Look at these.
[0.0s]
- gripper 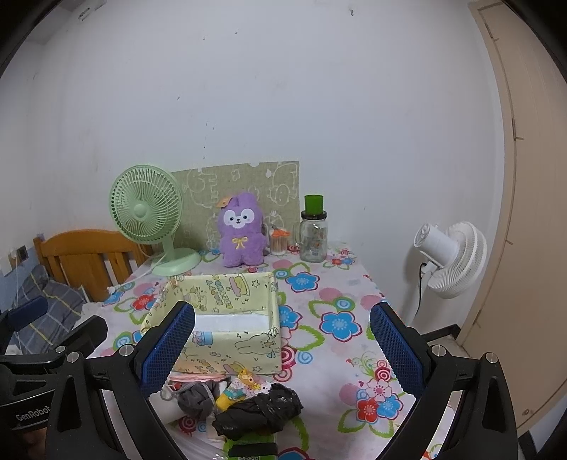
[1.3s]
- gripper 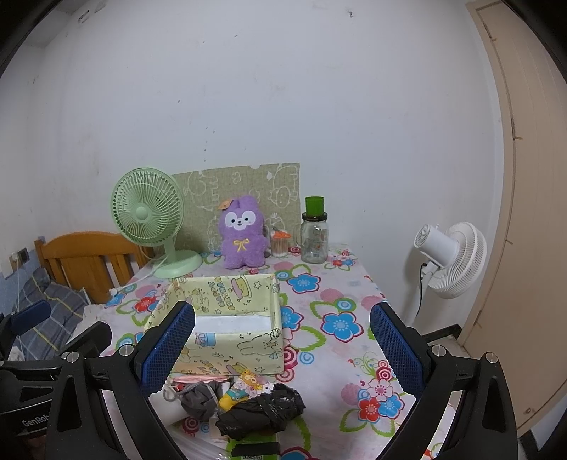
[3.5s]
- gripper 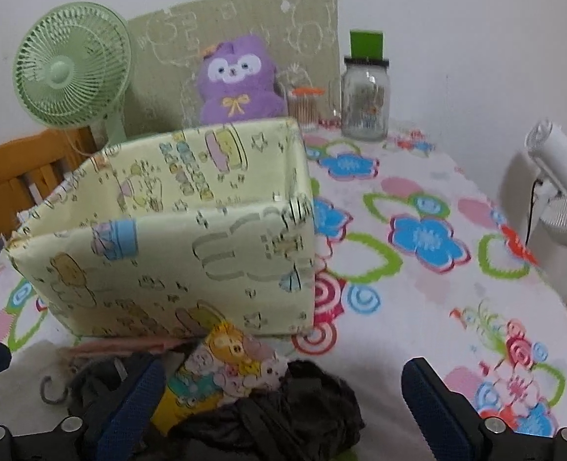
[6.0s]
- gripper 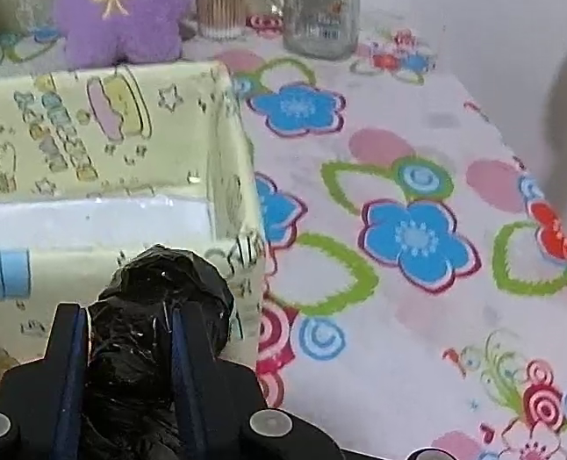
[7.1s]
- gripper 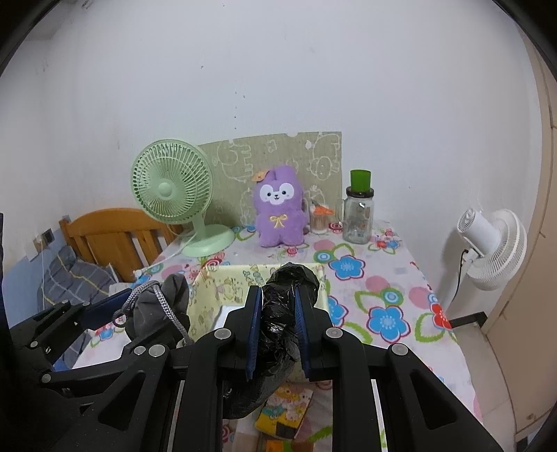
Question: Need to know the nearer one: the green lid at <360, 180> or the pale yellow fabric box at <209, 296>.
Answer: pale yellow fabric box

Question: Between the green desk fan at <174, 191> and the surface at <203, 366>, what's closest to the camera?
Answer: surface at <203, 366>

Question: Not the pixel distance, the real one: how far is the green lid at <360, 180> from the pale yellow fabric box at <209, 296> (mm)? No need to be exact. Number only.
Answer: 407

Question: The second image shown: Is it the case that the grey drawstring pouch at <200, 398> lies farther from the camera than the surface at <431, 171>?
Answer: No

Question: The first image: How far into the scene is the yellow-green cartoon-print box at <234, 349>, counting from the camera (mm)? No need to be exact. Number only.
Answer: 248

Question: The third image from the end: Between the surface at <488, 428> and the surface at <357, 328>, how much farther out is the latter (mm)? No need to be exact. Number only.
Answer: 133

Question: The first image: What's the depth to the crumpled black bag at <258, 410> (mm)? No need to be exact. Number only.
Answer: 187

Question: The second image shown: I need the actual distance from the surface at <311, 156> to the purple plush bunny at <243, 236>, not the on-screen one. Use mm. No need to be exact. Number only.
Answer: 327

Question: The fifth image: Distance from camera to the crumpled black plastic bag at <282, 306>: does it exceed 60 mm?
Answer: Yes

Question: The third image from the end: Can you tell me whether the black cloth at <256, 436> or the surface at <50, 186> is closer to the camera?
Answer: black cloth at <256, 436>

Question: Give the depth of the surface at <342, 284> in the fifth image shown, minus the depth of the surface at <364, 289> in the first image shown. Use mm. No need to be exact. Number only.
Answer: -67

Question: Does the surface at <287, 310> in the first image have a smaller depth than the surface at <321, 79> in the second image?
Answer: Yes

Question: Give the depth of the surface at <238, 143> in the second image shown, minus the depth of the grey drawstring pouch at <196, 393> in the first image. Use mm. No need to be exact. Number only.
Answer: 421

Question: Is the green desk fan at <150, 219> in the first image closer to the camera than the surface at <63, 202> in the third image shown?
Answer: No

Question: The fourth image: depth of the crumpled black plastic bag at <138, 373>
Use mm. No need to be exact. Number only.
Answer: 110

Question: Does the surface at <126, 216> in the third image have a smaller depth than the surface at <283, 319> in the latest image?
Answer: No

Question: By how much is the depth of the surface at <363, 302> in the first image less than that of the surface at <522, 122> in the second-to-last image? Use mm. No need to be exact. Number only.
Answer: 353

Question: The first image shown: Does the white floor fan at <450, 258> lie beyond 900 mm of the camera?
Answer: No

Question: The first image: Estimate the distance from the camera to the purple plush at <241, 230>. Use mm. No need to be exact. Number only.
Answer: 603

